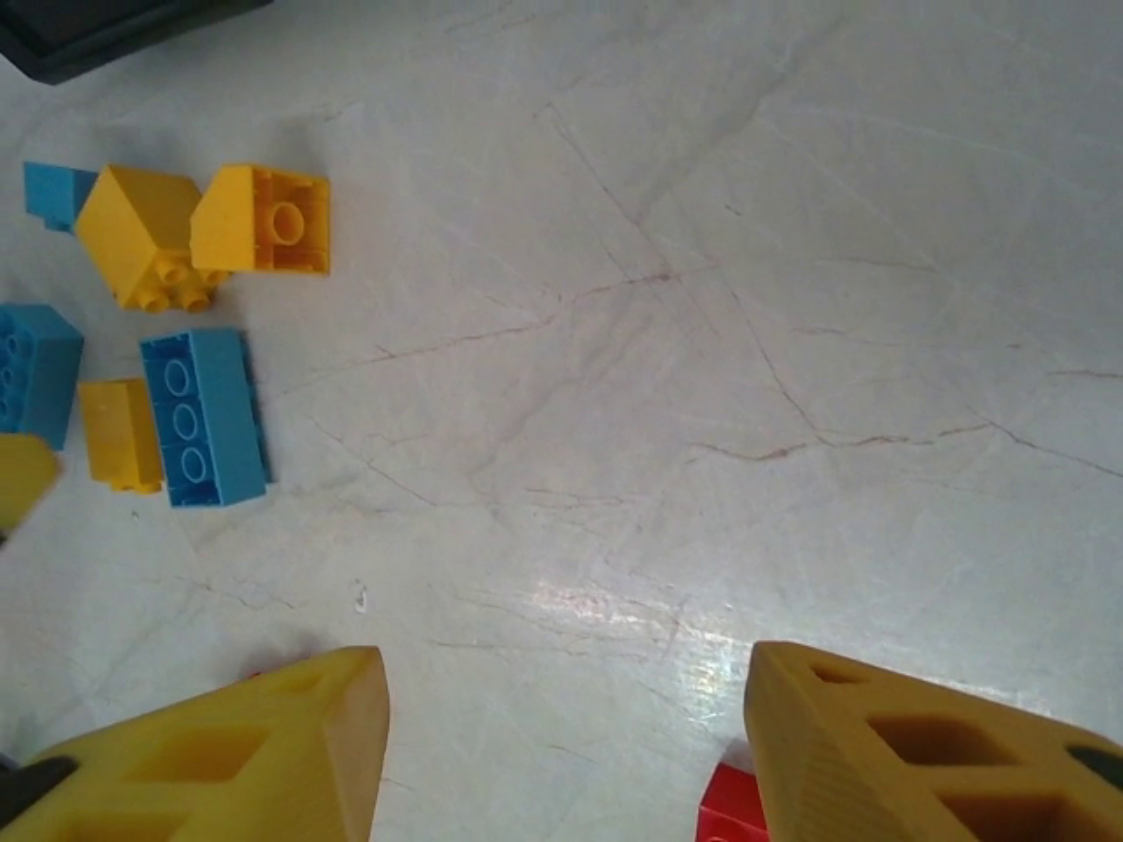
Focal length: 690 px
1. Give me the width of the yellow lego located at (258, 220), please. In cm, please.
4.1 cm.
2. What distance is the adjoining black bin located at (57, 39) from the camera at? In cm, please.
23.4 cm.
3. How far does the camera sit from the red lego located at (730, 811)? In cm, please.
17.6 cm.
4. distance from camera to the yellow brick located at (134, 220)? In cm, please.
23.0 cm.
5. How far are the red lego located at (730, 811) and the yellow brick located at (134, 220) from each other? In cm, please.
25.8 cm.
